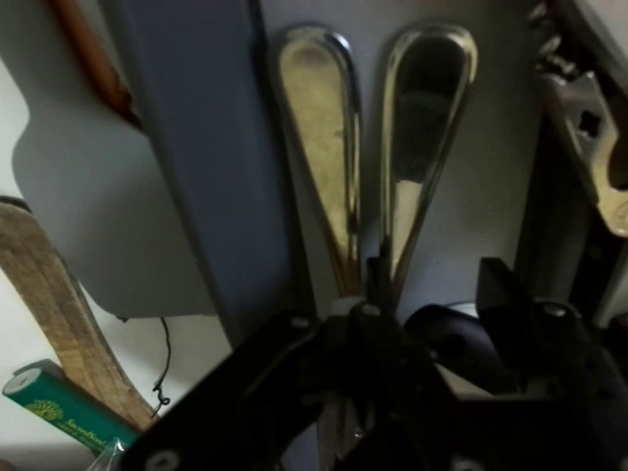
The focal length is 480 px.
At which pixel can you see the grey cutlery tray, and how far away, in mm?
[197, 144], 117 mm

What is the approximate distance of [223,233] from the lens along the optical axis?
13.4 cm

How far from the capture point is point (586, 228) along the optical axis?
16.2 centimetres

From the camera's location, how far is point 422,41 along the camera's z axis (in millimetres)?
128

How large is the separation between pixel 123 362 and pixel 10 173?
0.106 metres

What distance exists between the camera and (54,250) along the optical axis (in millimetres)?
193

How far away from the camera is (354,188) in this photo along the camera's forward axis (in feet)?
0.490

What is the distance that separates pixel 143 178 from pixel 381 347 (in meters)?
0.097

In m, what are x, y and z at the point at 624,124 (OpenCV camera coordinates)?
(0.082, -0.029, 0.122)

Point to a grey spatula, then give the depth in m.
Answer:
(99, 209), 0.165 m

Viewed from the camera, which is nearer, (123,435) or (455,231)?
(455,231)

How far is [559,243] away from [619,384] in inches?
3.52

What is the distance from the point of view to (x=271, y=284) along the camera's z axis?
0.163 metres

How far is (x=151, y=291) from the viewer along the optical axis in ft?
0.613

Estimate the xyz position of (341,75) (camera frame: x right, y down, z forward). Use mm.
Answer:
(7, -43, 130)

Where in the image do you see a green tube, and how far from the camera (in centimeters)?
(67, 409), 24.2 centimeters

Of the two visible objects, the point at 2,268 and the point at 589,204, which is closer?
the point at 589,204

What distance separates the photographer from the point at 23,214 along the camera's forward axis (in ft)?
0.599

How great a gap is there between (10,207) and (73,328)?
0.066 m
